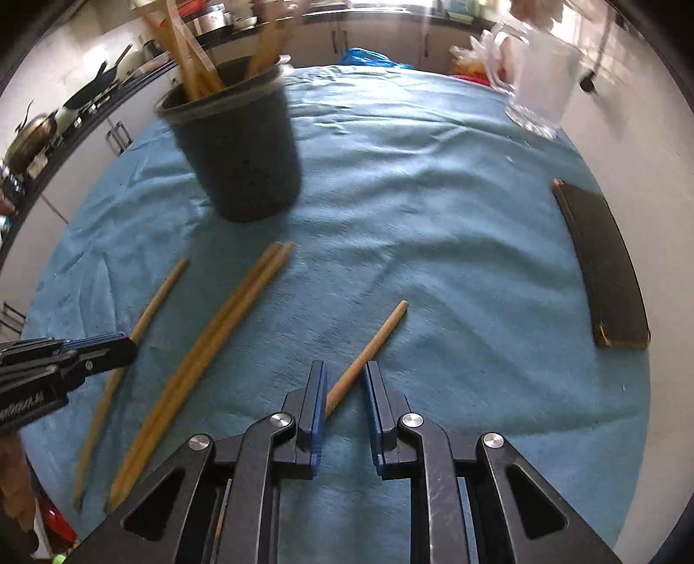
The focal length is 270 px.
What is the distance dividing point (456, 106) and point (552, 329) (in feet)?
0.921

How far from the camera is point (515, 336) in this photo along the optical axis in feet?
0.423

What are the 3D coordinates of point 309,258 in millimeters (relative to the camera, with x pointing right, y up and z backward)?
(-20, 25, -159)

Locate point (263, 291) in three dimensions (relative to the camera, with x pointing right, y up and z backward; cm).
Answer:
(-4.6, 0.5, -15.1)

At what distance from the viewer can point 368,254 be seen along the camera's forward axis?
157 mm

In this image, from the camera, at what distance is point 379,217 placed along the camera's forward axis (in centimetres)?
16.9

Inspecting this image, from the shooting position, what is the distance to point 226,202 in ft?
0.520

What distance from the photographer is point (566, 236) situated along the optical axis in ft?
0.508

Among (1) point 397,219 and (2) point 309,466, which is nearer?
(2) point 309,466

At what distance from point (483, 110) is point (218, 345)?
0.380m

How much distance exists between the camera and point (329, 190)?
7.21 inches

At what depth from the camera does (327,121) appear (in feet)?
0.751

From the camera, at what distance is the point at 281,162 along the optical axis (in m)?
0.149

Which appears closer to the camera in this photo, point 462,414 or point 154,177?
point 462,414

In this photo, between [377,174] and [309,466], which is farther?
[377,174]

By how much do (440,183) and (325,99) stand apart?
199 mm

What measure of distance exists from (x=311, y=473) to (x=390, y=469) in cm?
2.3

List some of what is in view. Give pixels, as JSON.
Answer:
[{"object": "dark flat phone-like slab", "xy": [603, 265]}, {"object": "glass jug", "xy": [542, 83]}]
